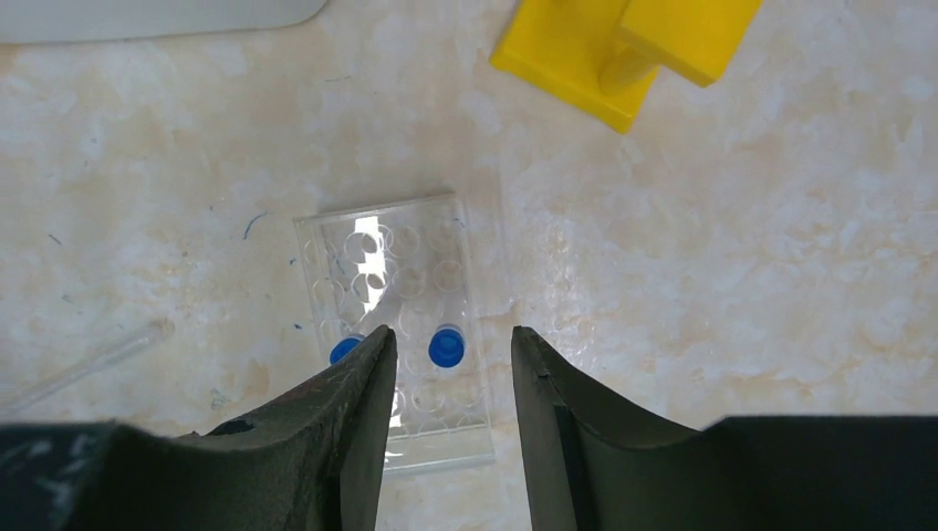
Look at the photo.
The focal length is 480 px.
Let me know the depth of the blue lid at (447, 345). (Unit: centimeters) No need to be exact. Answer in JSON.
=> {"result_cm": 17}
